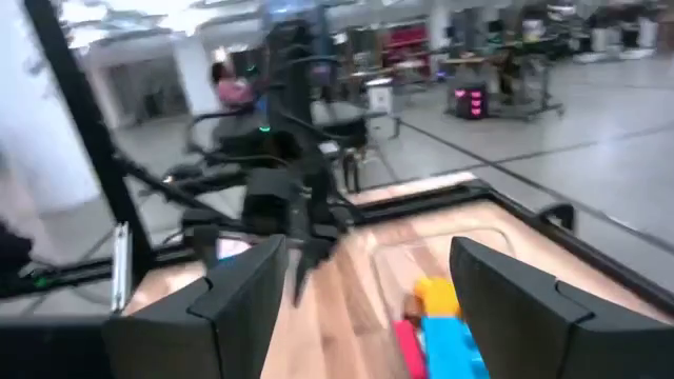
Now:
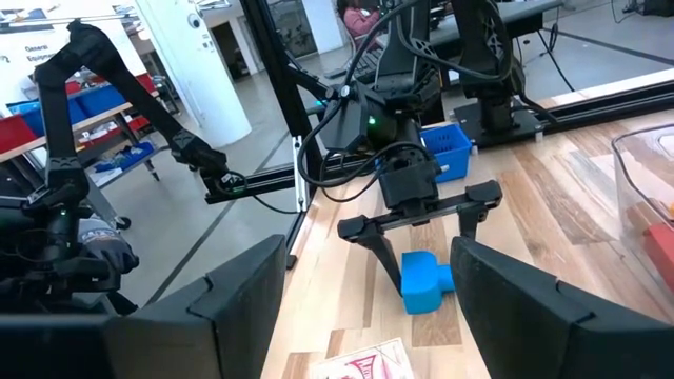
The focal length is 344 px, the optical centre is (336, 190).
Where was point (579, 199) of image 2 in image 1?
[368, 291]
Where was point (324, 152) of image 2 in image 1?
[160, 240]
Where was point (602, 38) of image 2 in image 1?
[431, 131]
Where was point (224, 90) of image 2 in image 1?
[69, 145]
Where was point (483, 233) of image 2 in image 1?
[287, 329]
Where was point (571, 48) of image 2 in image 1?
[409, 138]
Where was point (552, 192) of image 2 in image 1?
[351, 285]
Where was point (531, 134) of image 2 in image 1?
[344, 228]
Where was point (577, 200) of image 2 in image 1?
[366, 292]
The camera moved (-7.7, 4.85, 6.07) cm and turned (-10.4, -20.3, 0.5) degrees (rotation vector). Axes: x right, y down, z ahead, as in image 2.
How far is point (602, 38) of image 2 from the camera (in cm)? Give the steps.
Same point in image 1: (431, 131)
Lens distortion: small
With the camera's turn undone = (431, 131) rotated by (10.4, 20.3, -0.5) degrees = (594, 43)
Parallax in x = 594 − 602 = -8 px, too small to triangulate
Depth ≈ 372.2 cm
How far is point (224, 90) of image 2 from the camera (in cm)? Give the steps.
Same point in image 1: (69, 145)
Lens distortion: small
With the camera's turn undone = (69, 145) rotated by (10.4, 20.3, -0.5) degrees = (221, 94)
Parallax in y = 94 − 90 = 4 px, too small to triangulate
Depth ≈ 395.0 cm
